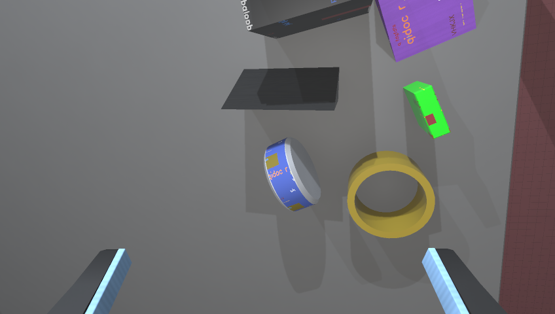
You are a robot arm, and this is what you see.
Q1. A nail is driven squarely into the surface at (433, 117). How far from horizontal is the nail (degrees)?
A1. approx. 90 deg

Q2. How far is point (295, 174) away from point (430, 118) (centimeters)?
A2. approx. 14 centimeters

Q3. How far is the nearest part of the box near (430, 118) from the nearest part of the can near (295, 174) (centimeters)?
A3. approx. 13 centimeters

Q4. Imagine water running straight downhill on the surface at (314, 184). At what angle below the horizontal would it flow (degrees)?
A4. approx. 90 deg

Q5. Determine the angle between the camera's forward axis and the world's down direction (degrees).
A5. approx. 23 deg

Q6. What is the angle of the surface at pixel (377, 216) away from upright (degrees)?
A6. approx. 0 deg

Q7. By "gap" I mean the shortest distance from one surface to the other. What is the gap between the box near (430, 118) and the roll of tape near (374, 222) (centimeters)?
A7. approx. 4 centimeters

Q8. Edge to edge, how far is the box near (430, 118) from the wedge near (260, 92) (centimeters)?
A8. approx. 7 centimeters

